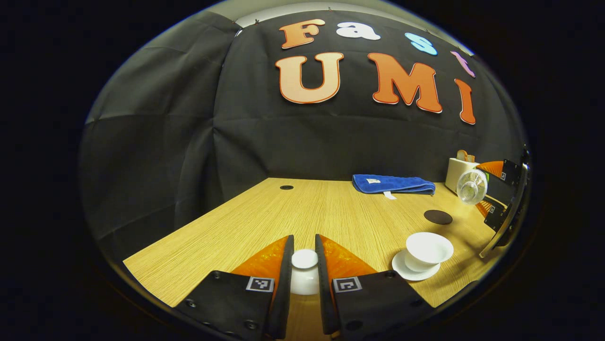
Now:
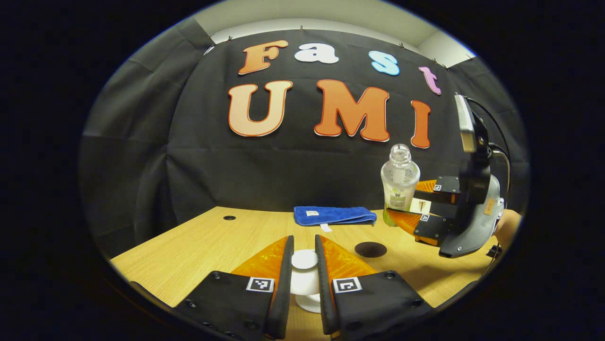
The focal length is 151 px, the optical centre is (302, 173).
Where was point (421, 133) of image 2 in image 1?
[467, 109]
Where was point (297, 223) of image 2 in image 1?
[359, 190]
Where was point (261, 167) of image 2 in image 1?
[320, 135]
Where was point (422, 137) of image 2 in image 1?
[468, 113]
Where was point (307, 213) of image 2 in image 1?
[368, 180]
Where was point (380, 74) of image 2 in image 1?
[421, 53]
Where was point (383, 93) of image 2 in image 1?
[430, 68]
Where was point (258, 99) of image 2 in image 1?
[309, 69]
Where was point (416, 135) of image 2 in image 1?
[463, 111]
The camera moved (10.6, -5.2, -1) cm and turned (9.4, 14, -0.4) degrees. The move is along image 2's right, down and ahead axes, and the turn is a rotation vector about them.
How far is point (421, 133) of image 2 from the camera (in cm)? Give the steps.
Match in image 1: (467, 109)
Lens distortion: too large to triangulate
Estimated depth ≈ 55.7 cm
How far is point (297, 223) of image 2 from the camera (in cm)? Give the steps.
Match in image 1: (359, 190)
Lens distortion: too large to triangulate
Estimated depth ≈ 59.1 cm
